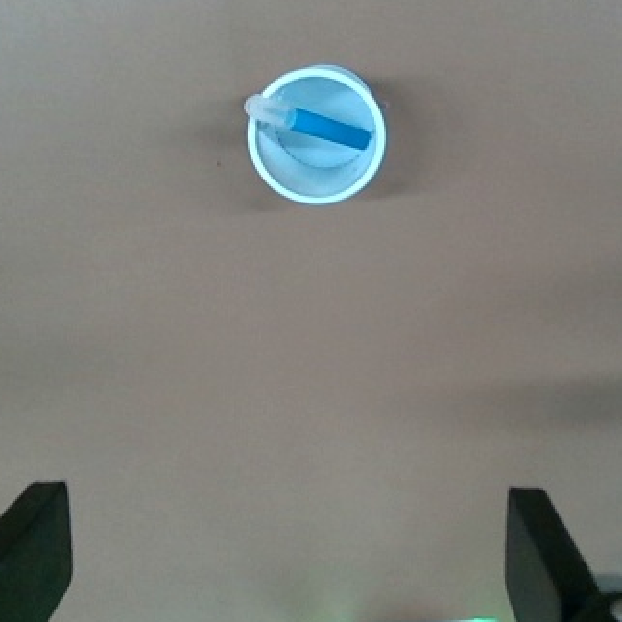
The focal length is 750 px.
the blue marker near (321, 127) distance along gripper axis: 37.2 cm
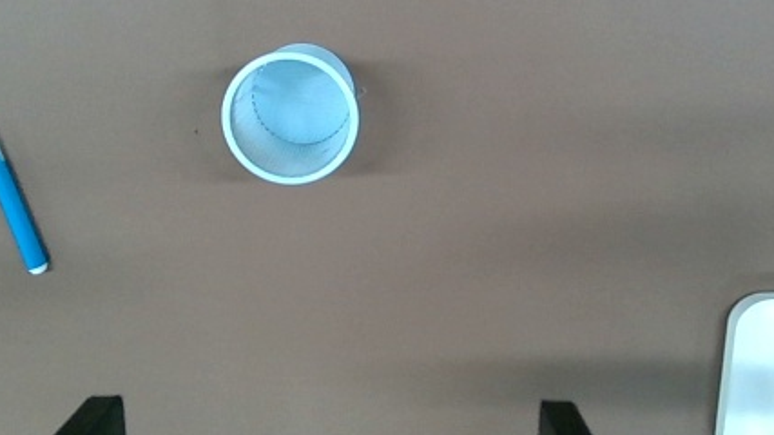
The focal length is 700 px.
the blue cup near (290, 116) distance along gripper axis: 40.3 cm
